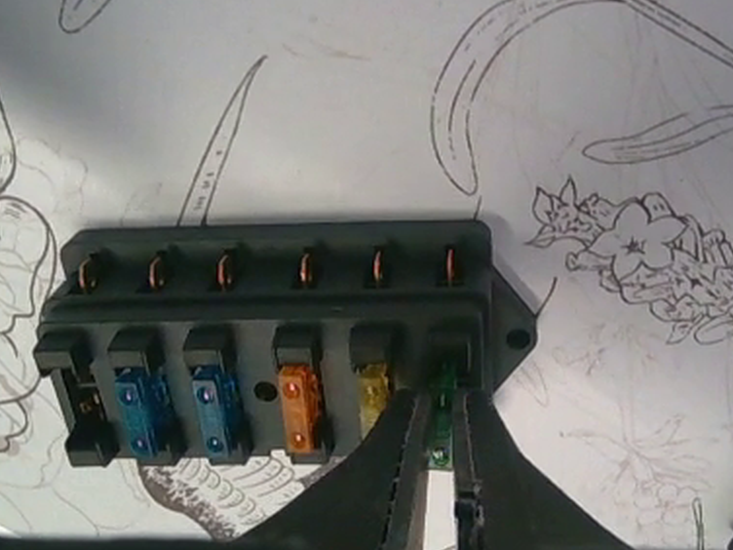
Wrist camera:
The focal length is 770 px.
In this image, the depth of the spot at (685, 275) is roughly 6.6 in.
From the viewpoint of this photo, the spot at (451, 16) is 6.0 in away.
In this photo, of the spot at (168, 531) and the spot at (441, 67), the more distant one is the spot at (168, 531).
